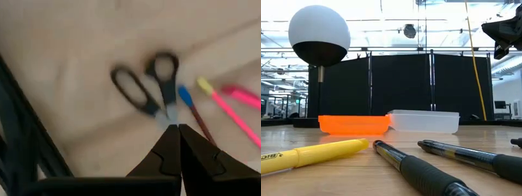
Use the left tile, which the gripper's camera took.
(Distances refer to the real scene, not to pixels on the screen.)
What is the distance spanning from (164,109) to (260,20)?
0.157 m

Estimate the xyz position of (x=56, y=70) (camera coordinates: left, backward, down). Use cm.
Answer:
(8.6, -25.4, -3.2)

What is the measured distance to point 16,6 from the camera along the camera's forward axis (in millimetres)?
239

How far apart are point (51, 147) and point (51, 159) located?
0.015 m

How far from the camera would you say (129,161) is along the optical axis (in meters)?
0.278

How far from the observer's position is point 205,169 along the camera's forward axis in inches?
2.40

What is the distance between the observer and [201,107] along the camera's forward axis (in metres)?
0.254

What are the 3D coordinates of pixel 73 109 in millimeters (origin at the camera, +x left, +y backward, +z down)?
(69, -265, 14)

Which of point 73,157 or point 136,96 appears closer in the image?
point 136,96

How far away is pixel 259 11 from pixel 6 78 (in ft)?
0.987

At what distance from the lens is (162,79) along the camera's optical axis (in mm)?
249

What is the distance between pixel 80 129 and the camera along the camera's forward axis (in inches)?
10.67

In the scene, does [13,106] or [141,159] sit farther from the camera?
[141,159]

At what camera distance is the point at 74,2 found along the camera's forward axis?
0.234 meters

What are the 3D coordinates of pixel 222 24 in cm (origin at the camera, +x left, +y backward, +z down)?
(-10.7, -22.8, -8.6)

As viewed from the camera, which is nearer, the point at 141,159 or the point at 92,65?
the point at 92,65

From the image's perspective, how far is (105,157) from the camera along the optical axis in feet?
0.915

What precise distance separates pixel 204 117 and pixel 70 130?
0.561 ft

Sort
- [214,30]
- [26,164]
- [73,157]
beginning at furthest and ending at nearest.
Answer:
[73,157], [26,164], [214,30]

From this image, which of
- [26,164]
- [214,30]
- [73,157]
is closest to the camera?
[214,30]

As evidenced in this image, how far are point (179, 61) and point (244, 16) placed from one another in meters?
0.091

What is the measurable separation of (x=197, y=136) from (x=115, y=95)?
0.586 feet

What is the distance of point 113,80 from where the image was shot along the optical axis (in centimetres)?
25.3
